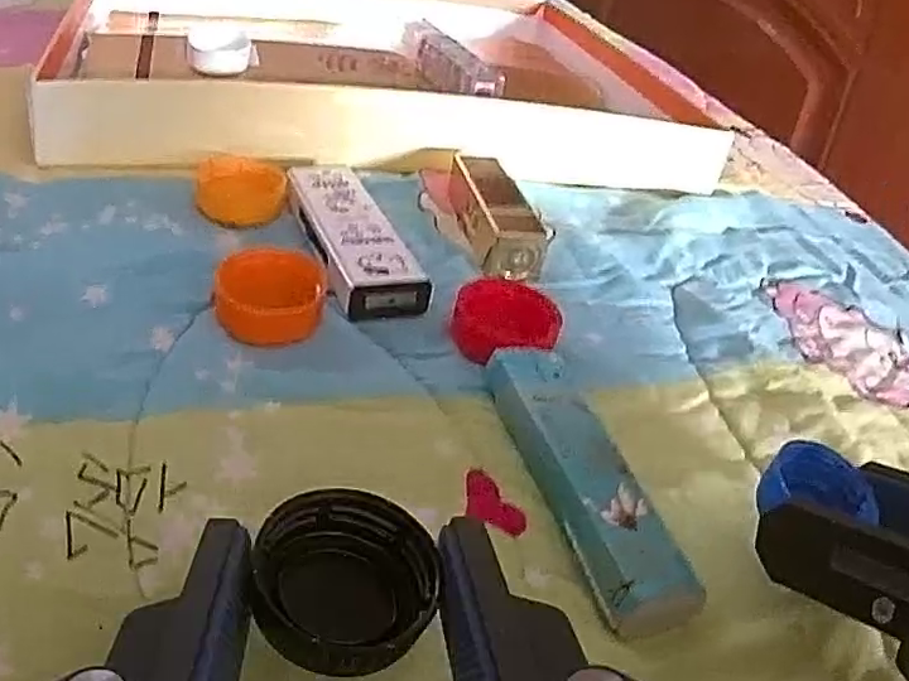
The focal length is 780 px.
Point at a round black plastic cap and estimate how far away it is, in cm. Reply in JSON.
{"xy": [345, 580], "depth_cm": 12.5}
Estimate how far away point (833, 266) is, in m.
0.301
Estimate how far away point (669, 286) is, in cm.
25.9
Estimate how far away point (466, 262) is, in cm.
25.2
